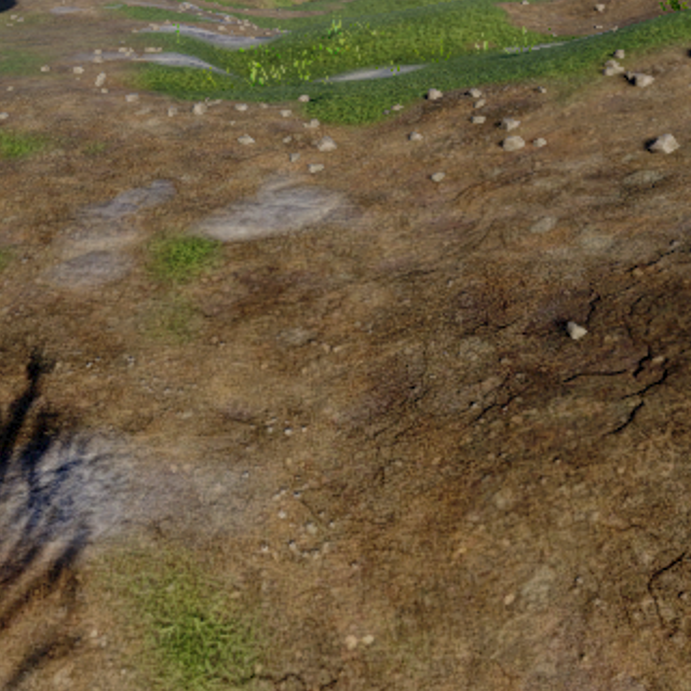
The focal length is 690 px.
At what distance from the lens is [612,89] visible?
10663 millimetres

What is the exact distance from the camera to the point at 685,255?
7054mm

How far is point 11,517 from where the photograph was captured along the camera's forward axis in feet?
19.8

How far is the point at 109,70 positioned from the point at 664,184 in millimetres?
13223

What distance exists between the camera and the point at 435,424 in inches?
254

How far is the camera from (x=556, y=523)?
17.9ft

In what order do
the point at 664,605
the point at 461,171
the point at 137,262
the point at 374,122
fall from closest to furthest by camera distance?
1. the point at 664,605
2. the point at 137,262
3. the point at 461,171
4. the point at 374,122

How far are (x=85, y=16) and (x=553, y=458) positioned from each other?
27.8m

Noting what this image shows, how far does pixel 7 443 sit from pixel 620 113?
9.03 metres

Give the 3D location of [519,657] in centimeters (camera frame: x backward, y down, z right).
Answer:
(-513, 192, 105)

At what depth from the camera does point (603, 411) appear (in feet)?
19.1

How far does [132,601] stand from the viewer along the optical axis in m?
5.61

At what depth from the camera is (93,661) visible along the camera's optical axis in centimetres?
531

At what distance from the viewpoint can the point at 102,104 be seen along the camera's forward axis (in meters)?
13.1

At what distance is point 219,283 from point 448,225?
2.97 m

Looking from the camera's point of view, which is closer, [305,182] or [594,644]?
[594,644]

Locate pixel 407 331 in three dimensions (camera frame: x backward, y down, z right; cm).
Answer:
(-742, -20, 59)

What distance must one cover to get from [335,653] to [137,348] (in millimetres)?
3769

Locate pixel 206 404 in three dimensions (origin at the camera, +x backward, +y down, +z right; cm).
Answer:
(-701, 55, -142)

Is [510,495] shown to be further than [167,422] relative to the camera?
No

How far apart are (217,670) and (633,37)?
11.7 m

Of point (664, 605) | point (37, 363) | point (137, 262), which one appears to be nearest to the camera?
point (664, 605)

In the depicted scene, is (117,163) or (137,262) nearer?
(137,262)
